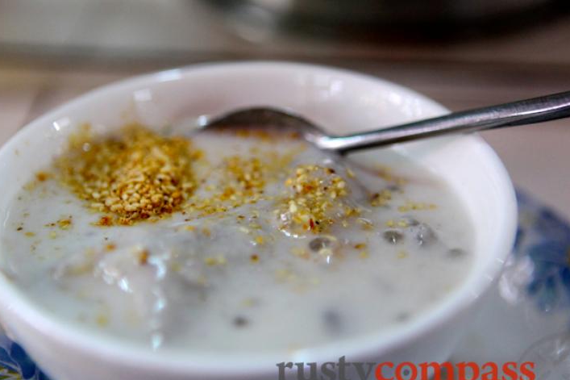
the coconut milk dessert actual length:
10 centimeters
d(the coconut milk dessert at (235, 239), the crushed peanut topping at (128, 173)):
4 centimeters
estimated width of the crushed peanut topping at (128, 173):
3 centimeters
